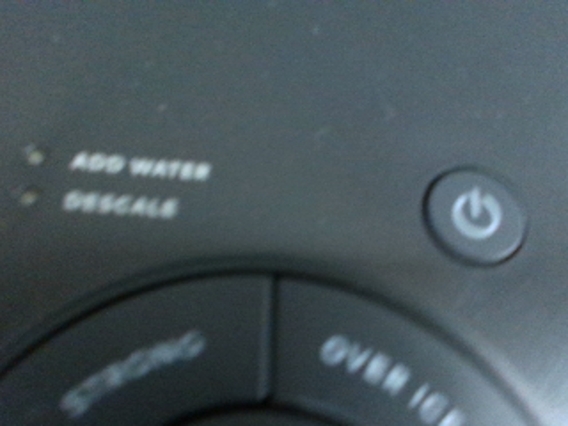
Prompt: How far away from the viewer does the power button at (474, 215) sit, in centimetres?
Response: 6.4 centimetres from the camera.

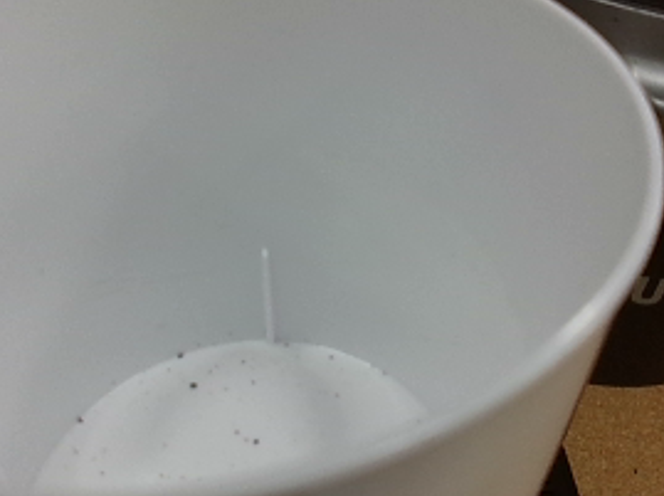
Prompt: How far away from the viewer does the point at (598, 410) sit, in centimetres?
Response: 47.6 centimetres from the camera.

